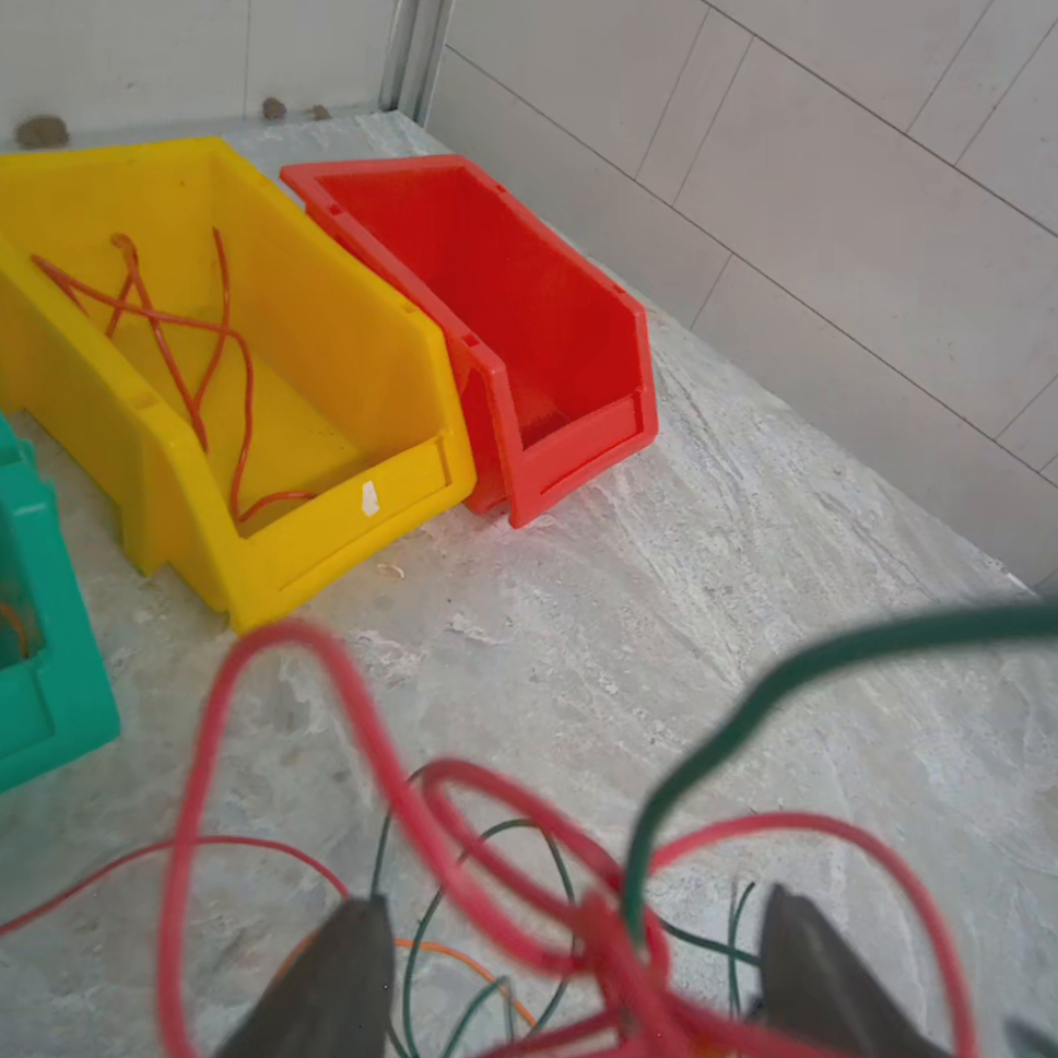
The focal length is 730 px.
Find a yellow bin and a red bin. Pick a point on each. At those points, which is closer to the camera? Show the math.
Yellow bin: pixel (359, 422), depth ≈ 32.9 cm
Red bin: pixel (540, 326), depth ≈ 40.0 cm
Compare the depths: 32.9 < 40.0
Closer: yellow bin
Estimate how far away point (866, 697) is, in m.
0.373
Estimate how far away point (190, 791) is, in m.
0.219
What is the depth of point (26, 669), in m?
0.189
